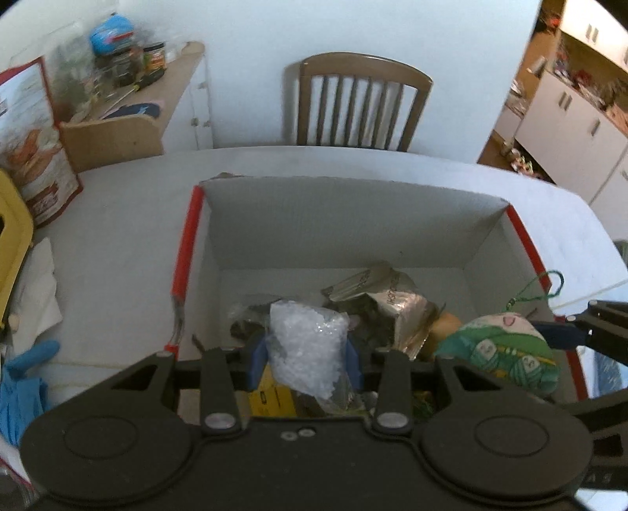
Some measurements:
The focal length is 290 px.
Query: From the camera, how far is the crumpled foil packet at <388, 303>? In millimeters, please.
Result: 214 mm
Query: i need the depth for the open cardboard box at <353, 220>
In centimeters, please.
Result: 24.1 cm
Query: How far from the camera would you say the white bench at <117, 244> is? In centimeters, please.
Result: 28.6 cm
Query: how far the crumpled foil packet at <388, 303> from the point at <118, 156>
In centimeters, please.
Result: 44.4 cm
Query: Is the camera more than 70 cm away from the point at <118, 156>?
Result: No
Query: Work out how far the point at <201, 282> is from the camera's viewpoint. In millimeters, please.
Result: 195 mm
